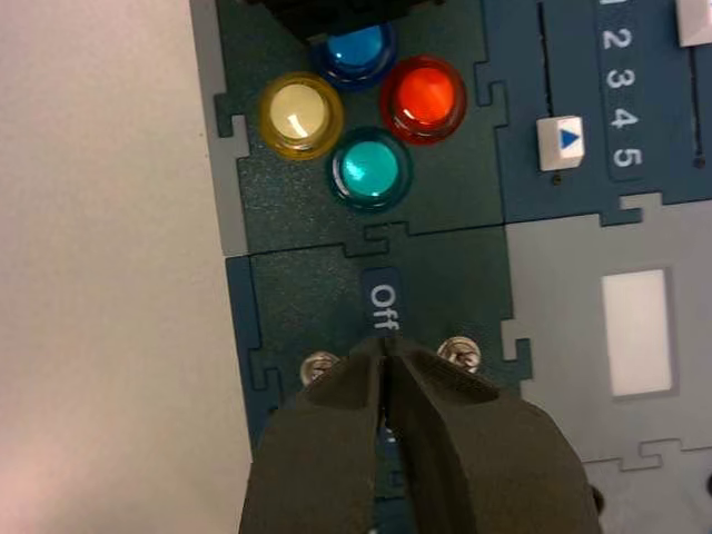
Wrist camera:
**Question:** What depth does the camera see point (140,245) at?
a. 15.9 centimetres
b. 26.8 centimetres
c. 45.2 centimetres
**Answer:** b. 26.8 centimetres

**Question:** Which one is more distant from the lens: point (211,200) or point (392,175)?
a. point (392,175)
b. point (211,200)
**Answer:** b. point (211,200)

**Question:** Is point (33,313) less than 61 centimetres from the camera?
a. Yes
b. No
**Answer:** a. Yes

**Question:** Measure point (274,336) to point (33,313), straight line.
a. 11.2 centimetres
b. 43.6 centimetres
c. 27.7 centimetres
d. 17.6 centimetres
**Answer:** d. 17.6 centimetres

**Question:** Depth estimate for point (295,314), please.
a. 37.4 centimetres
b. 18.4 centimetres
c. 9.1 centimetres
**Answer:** b. 18.4 centimetres

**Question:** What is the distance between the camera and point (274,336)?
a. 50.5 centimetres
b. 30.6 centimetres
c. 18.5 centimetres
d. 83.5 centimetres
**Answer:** c. 18.5 centimetres

